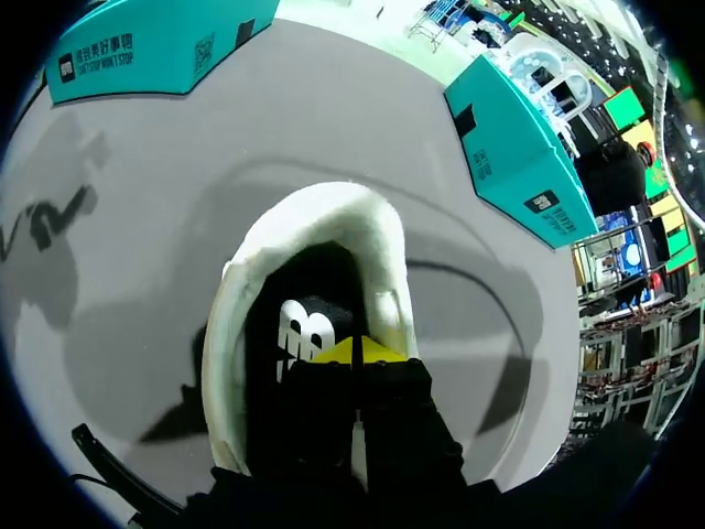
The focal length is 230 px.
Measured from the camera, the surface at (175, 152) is 14.6 centimeters away.
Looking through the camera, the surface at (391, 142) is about 25.7 centimeters away.
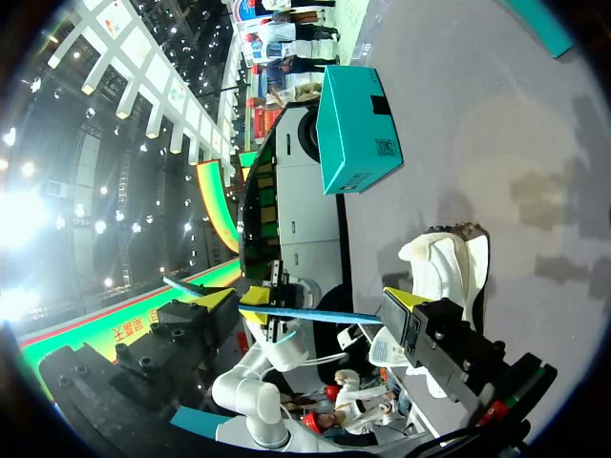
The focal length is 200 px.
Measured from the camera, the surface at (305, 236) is 266.8 centimeters away.
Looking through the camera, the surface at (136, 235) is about 394.2 centimeters away.
